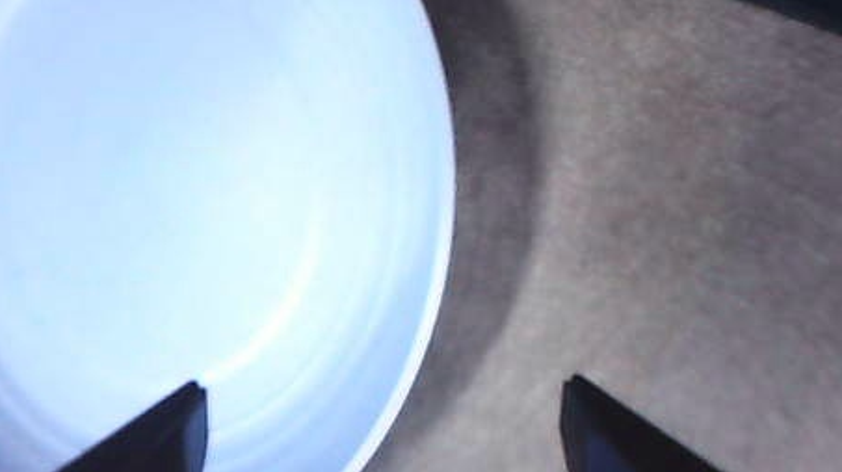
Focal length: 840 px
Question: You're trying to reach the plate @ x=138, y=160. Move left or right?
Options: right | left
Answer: left

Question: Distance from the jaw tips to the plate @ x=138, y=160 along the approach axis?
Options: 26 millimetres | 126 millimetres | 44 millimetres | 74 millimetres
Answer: 126 millimetres

